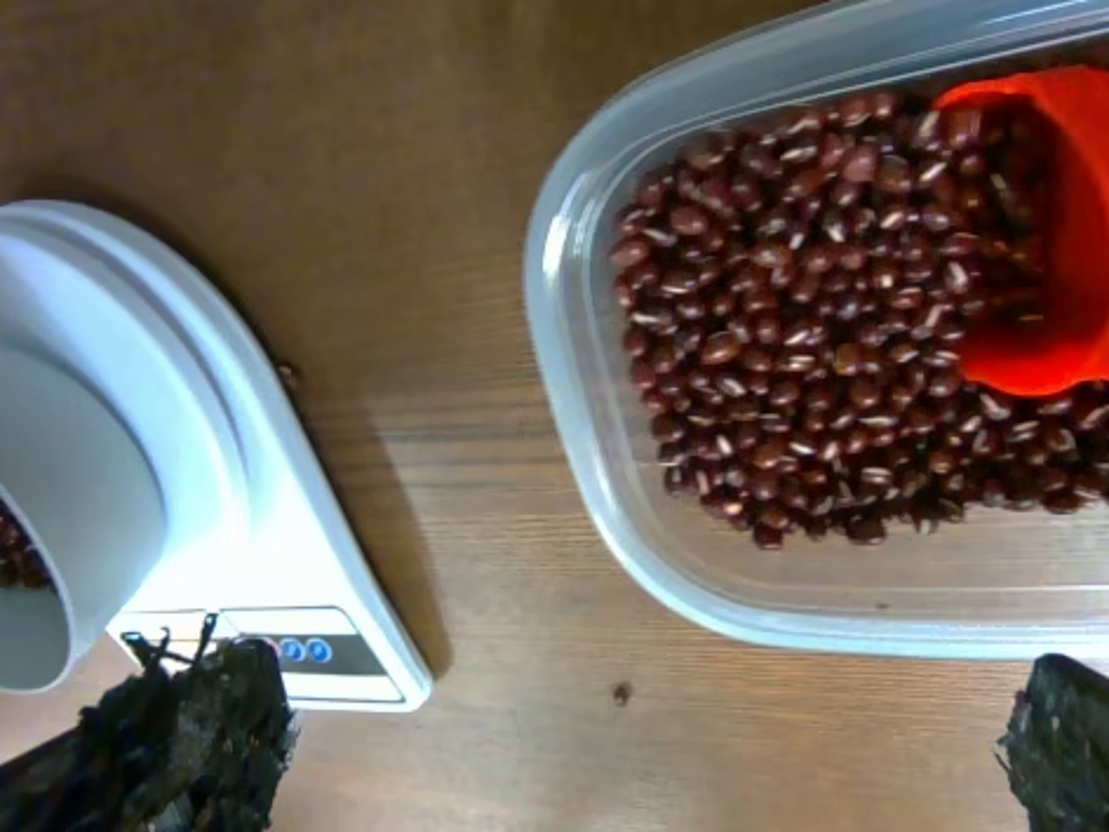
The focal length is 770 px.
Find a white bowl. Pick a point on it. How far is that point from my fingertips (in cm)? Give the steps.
Where the fingertips would meet: at (659, 687), depth ≈ 9.5 cm
White bowl: at (43, 440), depth ≈ 21.5 cm
Forward = object depth − fingertip depth = 21.5 − 9.5 = 12.0 cm
Right of the fingertips ≈ -17.6 cm
Down from the fingertips ≈ -2.5 cm
Distance = √(forward² + right² + down²) = √(12.0² + (-17.6)² + (-2.5)²) = 21.4 cm
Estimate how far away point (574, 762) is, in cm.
31.4
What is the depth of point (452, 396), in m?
0.253
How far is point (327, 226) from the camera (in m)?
0.239
